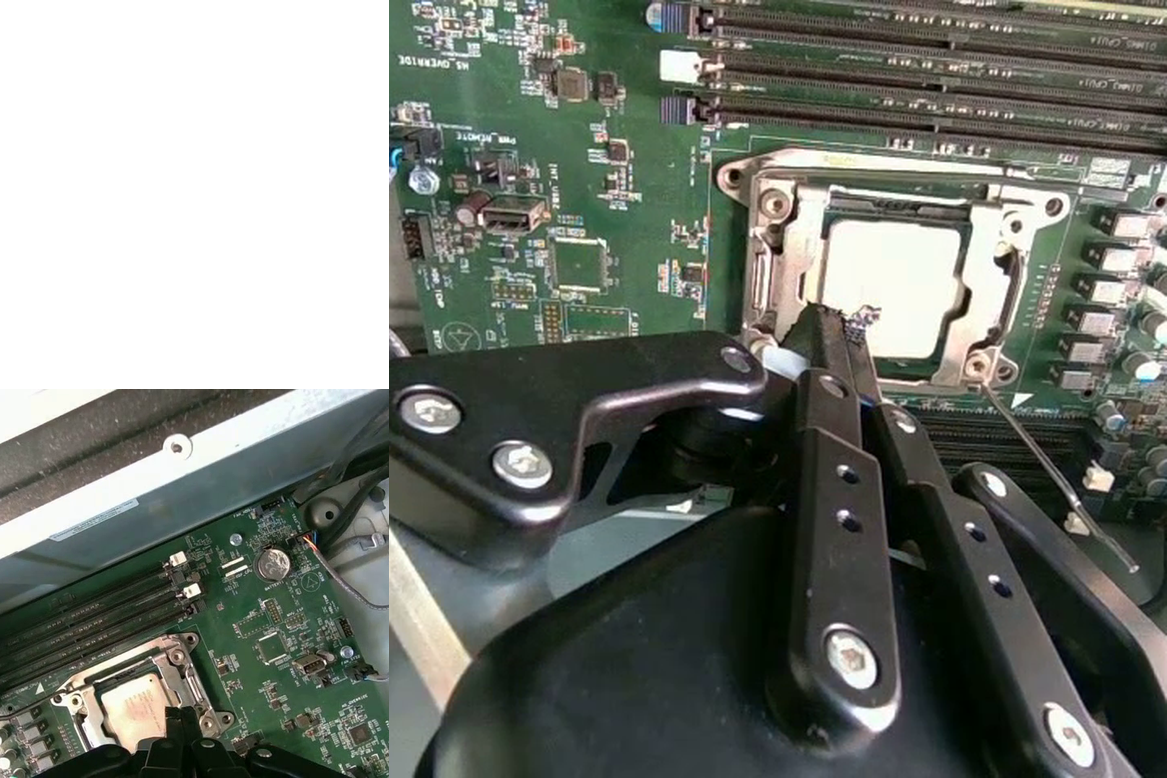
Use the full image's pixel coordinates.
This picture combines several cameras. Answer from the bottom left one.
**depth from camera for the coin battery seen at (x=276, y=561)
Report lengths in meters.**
about 0.198 meters

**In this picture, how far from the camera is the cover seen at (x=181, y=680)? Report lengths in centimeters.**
about 19.8 centimeters

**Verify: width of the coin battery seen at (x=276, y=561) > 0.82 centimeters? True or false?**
true

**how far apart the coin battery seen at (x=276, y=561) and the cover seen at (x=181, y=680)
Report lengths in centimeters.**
about 9.4 centimeters

